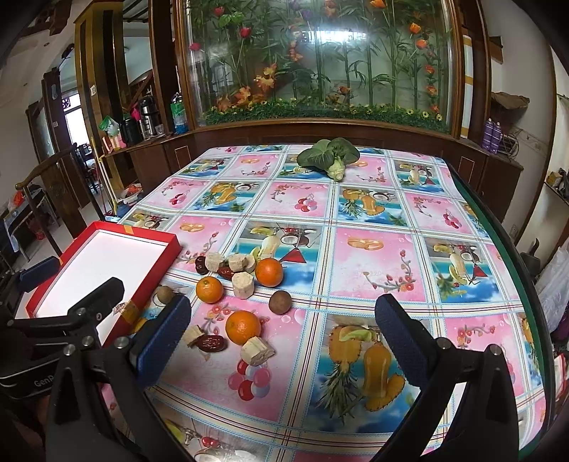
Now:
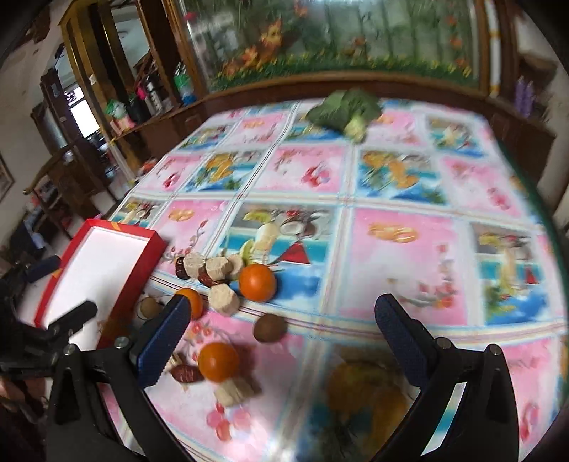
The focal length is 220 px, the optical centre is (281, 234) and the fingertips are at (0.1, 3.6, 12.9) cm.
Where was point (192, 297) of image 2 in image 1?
[214, 284]
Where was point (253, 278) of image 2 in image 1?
[269, 267]
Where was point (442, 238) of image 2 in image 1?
[403, 247]
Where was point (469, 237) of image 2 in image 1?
[425, 246]
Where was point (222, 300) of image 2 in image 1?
[244, 282]
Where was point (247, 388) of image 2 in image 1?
[265, 349]
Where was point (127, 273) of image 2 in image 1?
[148, 267]
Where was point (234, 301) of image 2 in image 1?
[252, 285]
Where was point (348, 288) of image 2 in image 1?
[334, 278]
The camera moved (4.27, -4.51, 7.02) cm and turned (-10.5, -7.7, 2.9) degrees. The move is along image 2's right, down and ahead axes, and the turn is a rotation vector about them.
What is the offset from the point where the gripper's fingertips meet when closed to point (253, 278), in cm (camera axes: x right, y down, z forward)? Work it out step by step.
Same point in image 1: (269, 267)
Lens distortion: small
Corrected for the turn = (269, 267) rotated by (10.5, 7.7, -2.9) degrees = (299, 226)
Disparity in y = 226 - 278 = -52 px
Pixels from centre = 226 - 234 = -8 px
Depth = (focal length * move down - pixels from centre * move ahead) / disparity = (220 * (-4.51) - (-8) * 7.02) / (-52) = (-992.2 - (-56.16)) / (-52) = -936.04 / (-52) = 18.0 cm
Right of the camera = (x - centre x) * depth / focal length = (253 - 281) * 18.0 / 220 = -2.3 cm
Down from the camera = (y - centre y) * depth / focal length = (278 - 234) * 18.0 / 220 = 3.6 cm
From the fingertips = (right, down, depth) - fingertips = (-2.3, 3.6, 18.0) - (0.1, 3.6, 12.9) = (-2.4, 0.0, 5.1) cm
Between the fingers? no
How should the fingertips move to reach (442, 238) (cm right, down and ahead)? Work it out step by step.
Same point in image 1: (403, 247)
Lens distortion: large, but it has little effect on this depth
Corrected for the turn = (403, 247) rotated by (10.5, 7.7, -2.9) degrees = (446, 198)
Disparity in y = 198 - 238 = -40 px
Pixels from centre = 198 - 234 = -36 px
Depth = (focal length * move down - pixels from centre * move ahead) / disparity = (220 * (-4.51) - (-36) * 7.02) / (-40) = (-992.2 - (-252.72)) / (-40) = -739.48 / (-40) = 18.5 cm
Right of the camera: about 16.8 cm
Down from the camera: about 0.5 cm
From the fingertips = (right, down, depth) - fingertips = (16.8, 0.5, 18.5) - (0.1, 3.6, 12.9) = (16.7, -3.1, 5.6) cm
Between the fingers? no
